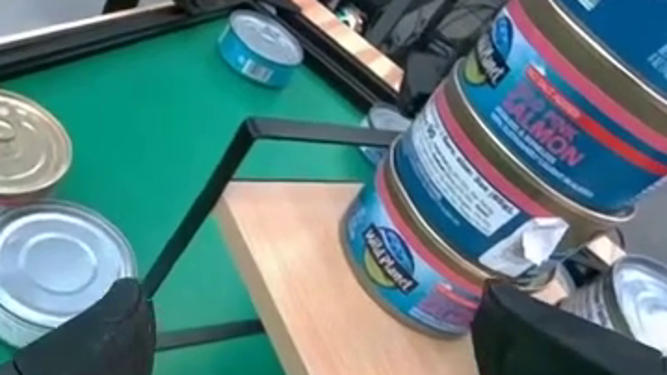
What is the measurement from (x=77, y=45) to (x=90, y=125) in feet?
0.28

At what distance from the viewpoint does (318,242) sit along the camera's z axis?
0.857 feet

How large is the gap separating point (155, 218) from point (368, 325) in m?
0.23

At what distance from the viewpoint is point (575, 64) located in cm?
19.0

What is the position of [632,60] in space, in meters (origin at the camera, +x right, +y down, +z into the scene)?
(0.083, -0.036, 0.182)

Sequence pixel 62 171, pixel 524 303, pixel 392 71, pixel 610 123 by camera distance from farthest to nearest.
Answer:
pixel 392 71 → pixel 62 171 → pixel 610 123 → pixel 524 303

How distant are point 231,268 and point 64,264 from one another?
5.48 inches

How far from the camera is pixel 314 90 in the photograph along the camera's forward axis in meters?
0.69

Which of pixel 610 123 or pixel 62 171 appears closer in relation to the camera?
pixel 610 123

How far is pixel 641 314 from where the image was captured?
0.23m

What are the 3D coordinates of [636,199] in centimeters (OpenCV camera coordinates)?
(10.0, 0.4, 21.4)

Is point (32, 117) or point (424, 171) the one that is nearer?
point (424, 171)

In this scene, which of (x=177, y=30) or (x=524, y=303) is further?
(x=177, y=30)

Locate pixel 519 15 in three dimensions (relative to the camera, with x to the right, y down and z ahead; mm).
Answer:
(59, -56, 206)

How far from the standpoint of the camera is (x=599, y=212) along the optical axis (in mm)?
213

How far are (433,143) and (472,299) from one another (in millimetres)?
63

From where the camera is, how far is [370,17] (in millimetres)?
2250

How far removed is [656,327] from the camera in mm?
231

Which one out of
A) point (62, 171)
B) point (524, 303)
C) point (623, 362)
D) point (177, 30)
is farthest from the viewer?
point (177, 30)

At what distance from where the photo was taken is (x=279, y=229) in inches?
9.95

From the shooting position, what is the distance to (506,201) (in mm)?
214

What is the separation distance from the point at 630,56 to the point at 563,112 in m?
0.02
